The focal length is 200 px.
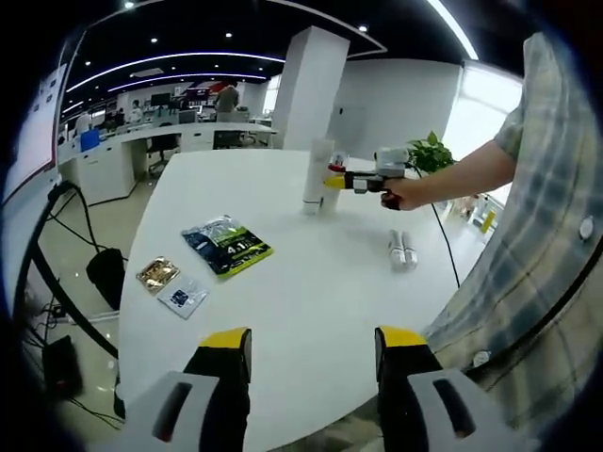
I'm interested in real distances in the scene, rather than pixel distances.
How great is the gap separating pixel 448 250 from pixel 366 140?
118.26 inches

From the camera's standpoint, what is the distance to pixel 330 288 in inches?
11.93

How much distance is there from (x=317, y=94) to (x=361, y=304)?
3001 millimetres

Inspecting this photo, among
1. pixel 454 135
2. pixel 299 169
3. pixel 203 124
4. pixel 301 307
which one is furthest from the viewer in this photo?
pixel 203 124

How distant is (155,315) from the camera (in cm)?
18.7

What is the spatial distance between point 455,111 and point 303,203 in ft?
9.01

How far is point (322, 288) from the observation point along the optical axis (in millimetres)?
300

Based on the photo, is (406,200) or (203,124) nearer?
(406,200)

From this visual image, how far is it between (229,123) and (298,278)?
307.7 centimetres

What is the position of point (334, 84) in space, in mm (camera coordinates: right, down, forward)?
(351, -2305, 2308)

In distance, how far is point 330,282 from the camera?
314 millimetres

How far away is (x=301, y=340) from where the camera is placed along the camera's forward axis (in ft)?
0.72

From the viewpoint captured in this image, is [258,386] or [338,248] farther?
[338,248]

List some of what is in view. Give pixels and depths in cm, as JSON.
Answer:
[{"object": "counter", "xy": [311, 282], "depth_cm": 30.5}, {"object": "tall bottle", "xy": [317, 171], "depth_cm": 43.3}]

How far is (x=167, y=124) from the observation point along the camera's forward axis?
2.18 meters

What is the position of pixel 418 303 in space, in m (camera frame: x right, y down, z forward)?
(0.194, 0.117, 0.306)

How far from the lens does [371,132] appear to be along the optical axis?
110.76 inches

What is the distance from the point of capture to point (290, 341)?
217 millimetres
